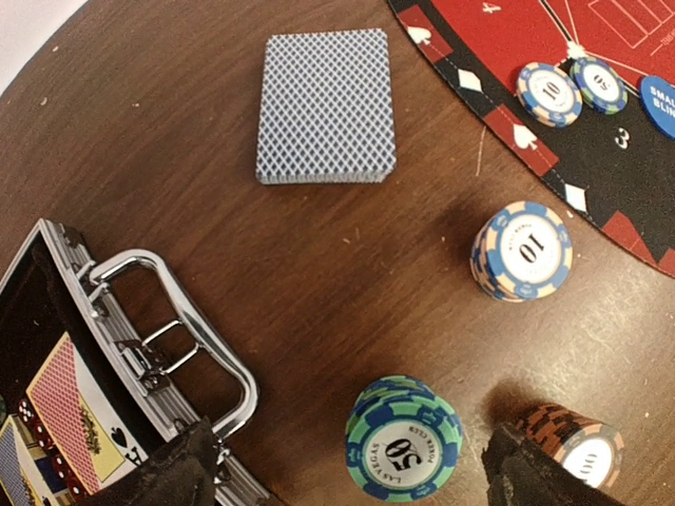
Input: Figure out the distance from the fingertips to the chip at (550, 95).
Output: 0.192 m
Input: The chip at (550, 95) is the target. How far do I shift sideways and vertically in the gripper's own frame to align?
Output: 0.108 m right / 0.105 m up
